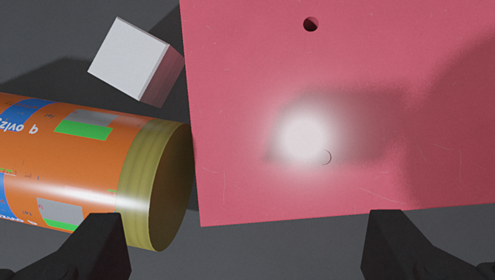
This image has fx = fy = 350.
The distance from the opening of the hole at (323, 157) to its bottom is 0.3 cm.
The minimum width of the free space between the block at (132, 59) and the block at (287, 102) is 1.1 cm.
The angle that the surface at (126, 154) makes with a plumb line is 66 degrees.
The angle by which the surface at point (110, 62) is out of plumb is 90 degrees.
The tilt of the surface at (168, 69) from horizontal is 90 degrees.
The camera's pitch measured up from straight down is 7 degrees.
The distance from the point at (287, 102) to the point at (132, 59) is 8.6 cm.
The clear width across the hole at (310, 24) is 0.7 cm.
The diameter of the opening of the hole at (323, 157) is 0.7 cm.
